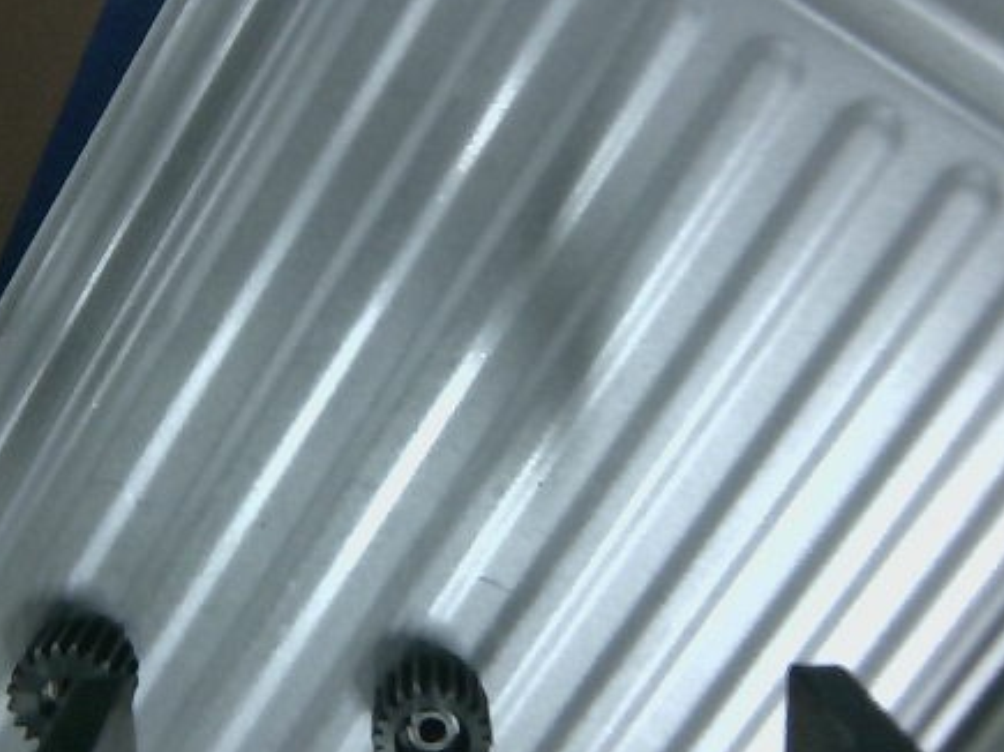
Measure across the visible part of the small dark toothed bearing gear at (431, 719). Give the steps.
Real size ≈ 2.0 cm
Edges: (375, 719), (488, 719)
Size in pixels = 488 − 375 = 113 px
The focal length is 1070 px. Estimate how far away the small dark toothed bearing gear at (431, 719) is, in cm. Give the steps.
Distance from the camera = focal length × real size ÷ size in pixels = 1070 × 2.0 ÷ 113 = 18.9 cm
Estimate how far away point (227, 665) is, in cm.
20.2
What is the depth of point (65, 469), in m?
0.197
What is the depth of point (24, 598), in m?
0.201
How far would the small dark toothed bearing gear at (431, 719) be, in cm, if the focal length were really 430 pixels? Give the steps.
Distance from the camera = focal length × real size ÷ size in pixels = 430 × 2.0 ÷ 113 = 7.6 cm
